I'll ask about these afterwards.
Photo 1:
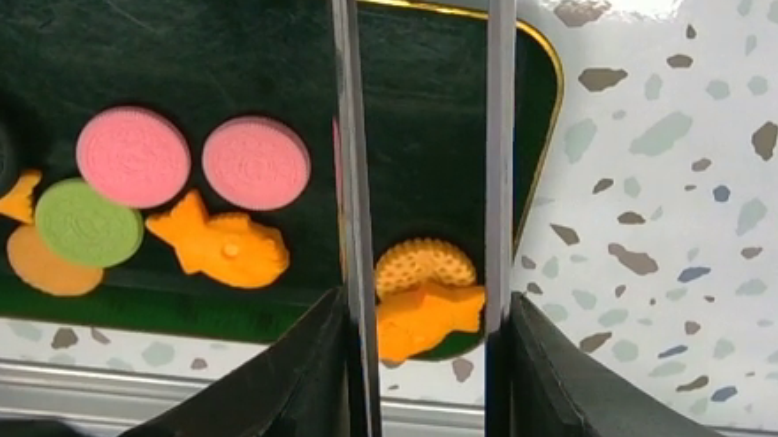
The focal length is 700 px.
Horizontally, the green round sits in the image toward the left.
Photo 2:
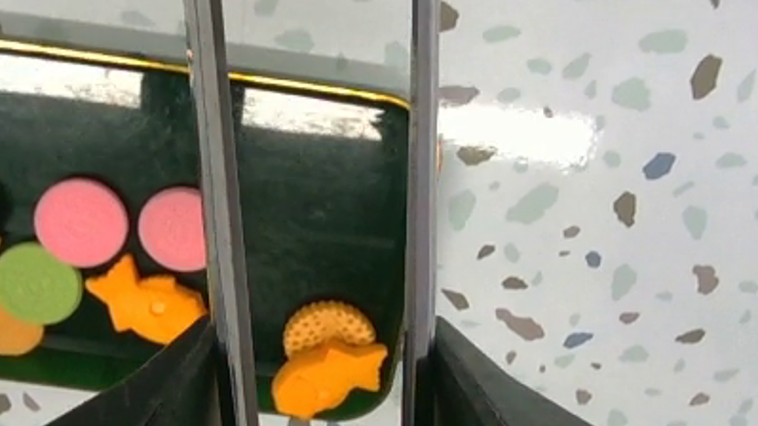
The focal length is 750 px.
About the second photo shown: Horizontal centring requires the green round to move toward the right.
